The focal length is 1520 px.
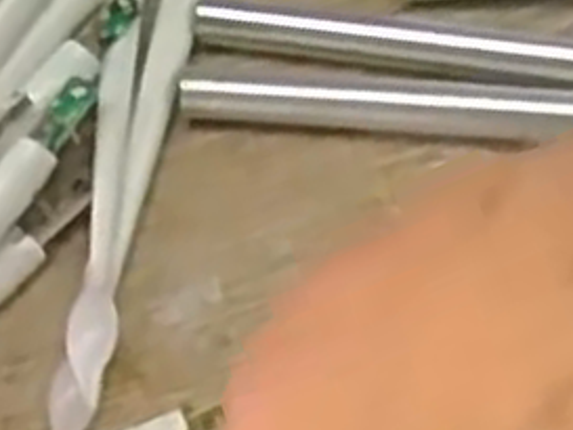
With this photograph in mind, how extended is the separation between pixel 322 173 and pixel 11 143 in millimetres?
72

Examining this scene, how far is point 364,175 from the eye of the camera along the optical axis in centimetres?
36.0

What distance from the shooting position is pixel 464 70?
0.363m

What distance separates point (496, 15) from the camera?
0.367 meters

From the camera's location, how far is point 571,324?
0.777 feet

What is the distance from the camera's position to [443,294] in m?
0.242

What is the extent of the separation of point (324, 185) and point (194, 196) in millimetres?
31

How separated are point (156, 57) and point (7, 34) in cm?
3.6

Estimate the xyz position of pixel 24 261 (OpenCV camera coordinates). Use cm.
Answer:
(-5.9, 1.0, 34.7)

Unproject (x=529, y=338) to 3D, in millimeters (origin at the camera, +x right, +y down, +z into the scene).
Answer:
(38, 19, 235)

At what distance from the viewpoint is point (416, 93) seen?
36.4 cm

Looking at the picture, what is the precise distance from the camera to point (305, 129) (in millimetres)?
365

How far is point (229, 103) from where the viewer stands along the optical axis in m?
0.366

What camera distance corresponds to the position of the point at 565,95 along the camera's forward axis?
0.355 m

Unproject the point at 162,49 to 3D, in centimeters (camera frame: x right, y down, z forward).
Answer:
(-3.0, -4.0, 36.8)
